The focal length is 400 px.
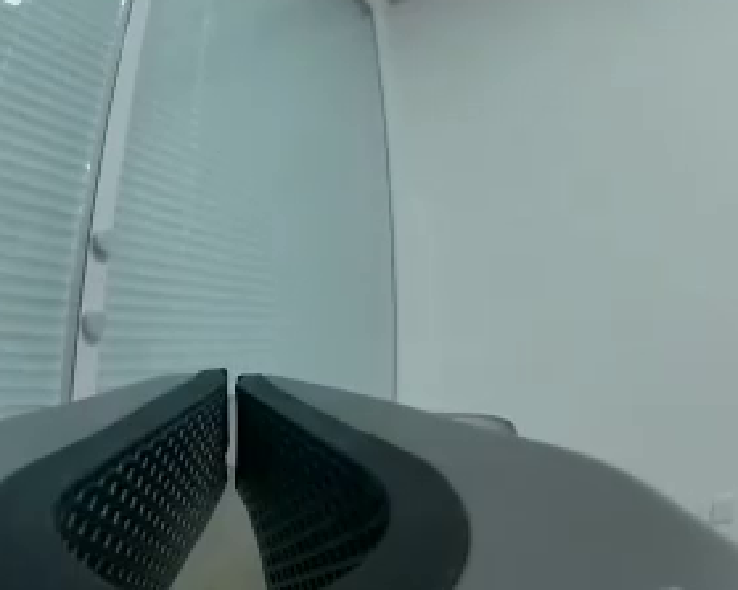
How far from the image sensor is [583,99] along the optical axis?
4.815 feet

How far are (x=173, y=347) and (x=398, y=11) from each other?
2009mm

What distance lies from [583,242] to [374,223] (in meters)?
0.765

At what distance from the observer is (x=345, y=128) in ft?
3.887

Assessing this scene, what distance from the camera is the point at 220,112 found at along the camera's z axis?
0.674 meters

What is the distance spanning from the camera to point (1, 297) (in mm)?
339

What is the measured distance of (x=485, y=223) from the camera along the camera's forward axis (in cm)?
160.3

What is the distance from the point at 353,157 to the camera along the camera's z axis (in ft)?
4.029

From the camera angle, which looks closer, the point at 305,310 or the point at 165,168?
the point at 165,168

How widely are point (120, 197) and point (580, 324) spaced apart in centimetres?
148.4

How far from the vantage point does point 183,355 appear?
0.616 m

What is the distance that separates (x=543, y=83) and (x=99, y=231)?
1722mm

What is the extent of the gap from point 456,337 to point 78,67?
4.896ft

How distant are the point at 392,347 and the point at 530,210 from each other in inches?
28.15

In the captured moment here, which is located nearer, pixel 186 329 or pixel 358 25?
pixel 186 329

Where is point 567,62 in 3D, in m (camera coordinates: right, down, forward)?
(0.878, -0.875, 1.488)

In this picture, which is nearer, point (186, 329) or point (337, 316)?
point (186, 329)

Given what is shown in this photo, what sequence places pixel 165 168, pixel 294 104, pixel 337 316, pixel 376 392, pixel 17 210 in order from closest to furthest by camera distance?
1. pixel 17 210
2. pixel 165 168
3. pixel 294 104
4. pixel 337 316
5. pixel 376 392

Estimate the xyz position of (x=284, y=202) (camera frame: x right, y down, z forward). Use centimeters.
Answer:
(-18.5, -20.4, 87.6)

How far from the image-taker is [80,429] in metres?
0.066

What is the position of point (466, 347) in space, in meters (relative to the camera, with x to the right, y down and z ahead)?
(0.361, 0.199, 1.593)

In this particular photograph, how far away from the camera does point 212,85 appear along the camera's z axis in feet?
2.126

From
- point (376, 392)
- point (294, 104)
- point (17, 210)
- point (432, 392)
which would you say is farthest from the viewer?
point (432, 392)
